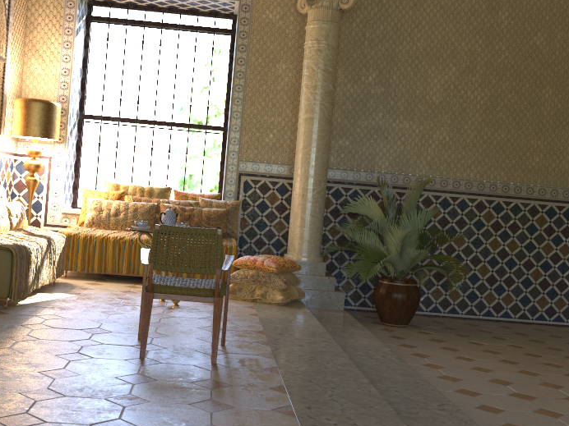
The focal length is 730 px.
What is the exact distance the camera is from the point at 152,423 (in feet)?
15.3

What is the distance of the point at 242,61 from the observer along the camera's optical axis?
12.9m

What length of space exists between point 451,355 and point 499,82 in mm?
5805

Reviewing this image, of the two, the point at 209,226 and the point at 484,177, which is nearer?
the point at 209,226

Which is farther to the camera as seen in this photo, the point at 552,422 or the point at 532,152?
the point at 532,152

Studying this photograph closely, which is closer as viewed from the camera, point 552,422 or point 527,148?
point 552,422

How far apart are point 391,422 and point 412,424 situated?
69 centimetres

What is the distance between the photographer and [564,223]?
1357cm

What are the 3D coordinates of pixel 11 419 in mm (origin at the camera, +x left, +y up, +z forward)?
(1707, -1295, 4474)

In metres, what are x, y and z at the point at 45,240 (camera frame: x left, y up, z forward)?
(3.20, -0.37, 9.62)

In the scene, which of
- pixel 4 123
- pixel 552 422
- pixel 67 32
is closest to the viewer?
pixel 552 422

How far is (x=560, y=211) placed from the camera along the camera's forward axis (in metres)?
13.5

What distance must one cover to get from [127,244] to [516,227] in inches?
276

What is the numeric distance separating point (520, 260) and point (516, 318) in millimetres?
1056

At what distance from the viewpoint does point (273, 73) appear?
13.0 meters

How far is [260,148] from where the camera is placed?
13.0m

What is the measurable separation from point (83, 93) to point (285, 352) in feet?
26.9

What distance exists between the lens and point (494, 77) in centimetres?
1336

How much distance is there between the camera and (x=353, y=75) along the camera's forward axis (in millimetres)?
13111

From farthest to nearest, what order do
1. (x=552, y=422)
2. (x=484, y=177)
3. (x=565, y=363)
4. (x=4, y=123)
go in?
(x=484, y=177), (x=4, y=123), (x=565, y=363), (x=552, y=422)

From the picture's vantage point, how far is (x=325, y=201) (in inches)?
488

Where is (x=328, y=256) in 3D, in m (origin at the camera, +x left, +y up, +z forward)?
(-0.79, -0.78, 13.14)

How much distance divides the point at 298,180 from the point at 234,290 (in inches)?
97.8
